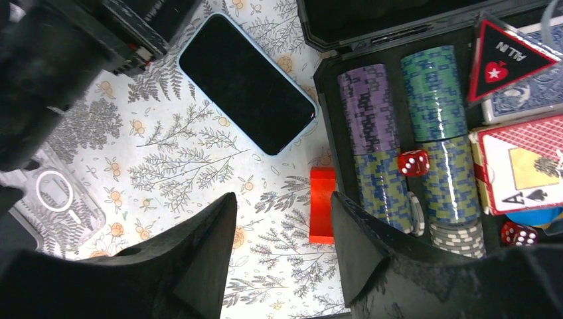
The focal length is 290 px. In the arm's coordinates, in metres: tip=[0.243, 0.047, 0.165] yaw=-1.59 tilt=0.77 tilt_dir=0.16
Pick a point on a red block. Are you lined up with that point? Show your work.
Red block: pixel (322, 203)
Spot straight below the gripper: (310, 161)
Error right in the picture ≈ 0.014 m
Error up in the picture ≈ -0.042 m
Picture right, in the arm's axes = (cos(yaw), sin(yaw)) = (cos(-1.59), sin(-1.59)) = (-0.019, -1.000)
Picture up, in the arm's axes = (-sin(yaw), cos(yaw)) = (1.000, -0.019)
Move = error right × picture right + error up × picture up = 0.014 × (-0.019, -1.000) + (-0.042) × (1.000, -0.019) = (-0.042, -0.013) m
Goal = tip + move = (0.243, 0.047) + (-0.042, -0.013) = (0.201, 0.034) m
Distance to move = √((-0.042)² + (-0.013)²) = 0.044 m
Lined up (within 0.02 m)? 0.044 ≥ 0.02, so no
